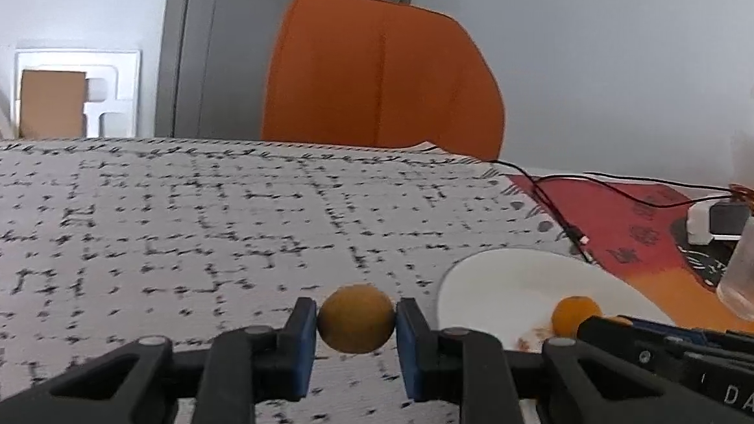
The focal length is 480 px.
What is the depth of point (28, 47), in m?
1.297
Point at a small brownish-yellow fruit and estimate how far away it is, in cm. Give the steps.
Pixel: (357, 316)
Edges: (355, 285), (355, 352)
Apparent size = 352 - 285 = 67 px
True size ≈ 2.1 cm
Distance = focal length × true size / apparent size = 480 × 2.1 / 67 = 15.0 cm
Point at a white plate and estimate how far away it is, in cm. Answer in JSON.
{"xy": [505, 293], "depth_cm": 33.3}
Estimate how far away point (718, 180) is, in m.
0.717
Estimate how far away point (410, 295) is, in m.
0.343
